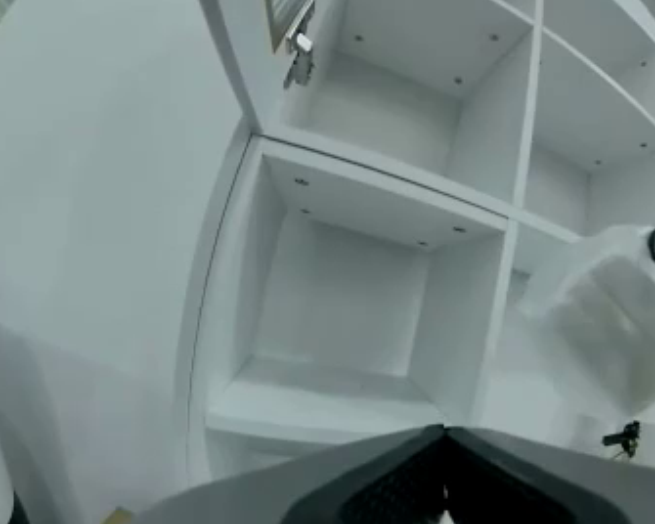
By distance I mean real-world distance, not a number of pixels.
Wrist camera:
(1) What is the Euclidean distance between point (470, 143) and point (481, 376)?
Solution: Best guess: 37.5 centimeters.
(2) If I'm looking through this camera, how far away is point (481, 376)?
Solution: Around 26.3 centimeters.
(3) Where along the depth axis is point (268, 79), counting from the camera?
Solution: The camera is 23.8 centimeters from point (268, 79).
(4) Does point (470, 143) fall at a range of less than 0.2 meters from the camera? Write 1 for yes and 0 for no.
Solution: 0
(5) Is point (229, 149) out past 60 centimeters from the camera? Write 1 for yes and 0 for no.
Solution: 0
